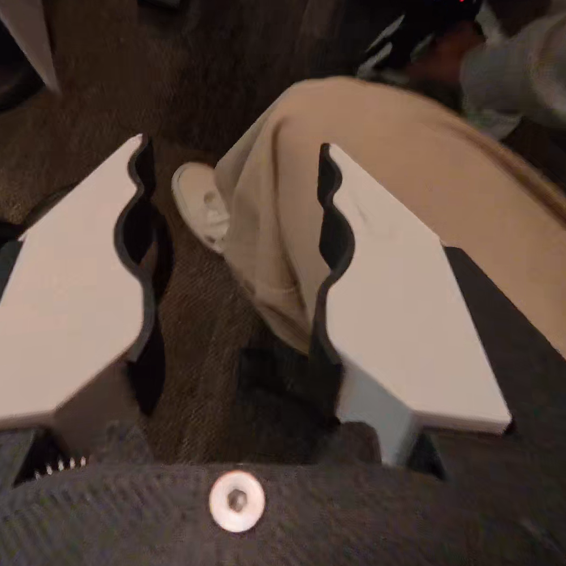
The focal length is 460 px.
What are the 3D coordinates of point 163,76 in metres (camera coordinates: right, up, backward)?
(-0.214, 0.366, -0.731)

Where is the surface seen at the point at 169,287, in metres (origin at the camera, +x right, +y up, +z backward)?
(-0.191, 0.000, -0.748)

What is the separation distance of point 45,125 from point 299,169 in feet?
2.112

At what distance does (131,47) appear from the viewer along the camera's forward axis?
71.8cm

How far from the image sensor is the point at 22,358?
0.230ft

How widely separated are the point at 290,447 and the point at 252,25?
0.725 meters

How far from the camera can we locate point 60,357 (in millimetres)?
71

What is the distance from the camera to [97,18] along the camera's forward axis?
27.75 inches

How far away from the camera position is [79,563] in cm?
5.1

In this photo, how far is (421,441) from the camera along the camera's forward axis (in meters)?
0.071

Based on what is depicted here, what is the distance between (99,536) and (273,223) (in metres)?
0.219

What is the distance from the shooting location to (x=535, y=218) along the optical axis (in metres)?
0.220

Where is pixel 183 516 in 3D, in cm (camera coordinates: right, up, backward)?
(-1.1, -2.4, -5.4)

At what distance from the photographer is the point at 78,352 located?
7.2cm

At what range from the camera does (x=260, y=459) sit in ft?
2.568
